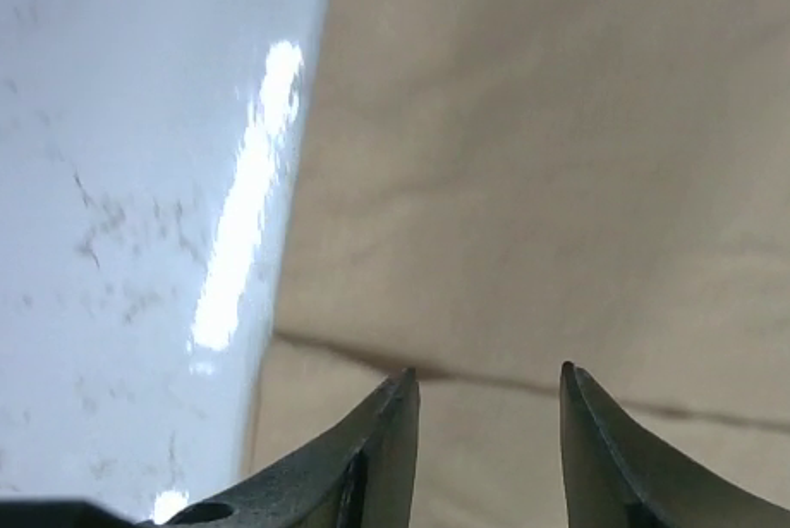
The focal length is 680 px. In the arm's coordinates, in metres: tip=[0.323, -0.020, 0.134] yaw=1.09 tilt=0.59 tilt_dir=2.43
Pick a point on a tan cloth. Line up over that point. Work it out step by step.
Tan cloth: pixel (643, 136)
Where the gripper would land: (441, 254)
Gap right in the picture ≈ 0.079 m
Gap up in the picture ≈ 0.045 m
Picture right, in the arm's axes = (cos(yaw), sin(yaw)) = (cos(1.09), sin(1.09)) = (0.462, 0.887)
Picture up, in the arm's axes = (-sin(yaw), cos(yaw)) = (-0.887, 0.462)
Move = gap right × picture right + gap up × picture up = 0.079 × (0.462, 0.887) + 0.045 × (-0.887, 0.462) = (-0.003, 0.091) m
New position = tip + move = (0.323, -0.020) + (-0.003, 0.091) = (0.320, 0.071) m
Length of the move = √((-0.003)² + 0.091²) = 0.091 m
Lined up before the move (within 0.02 m)? 0.091 ≥ 0.02, so no
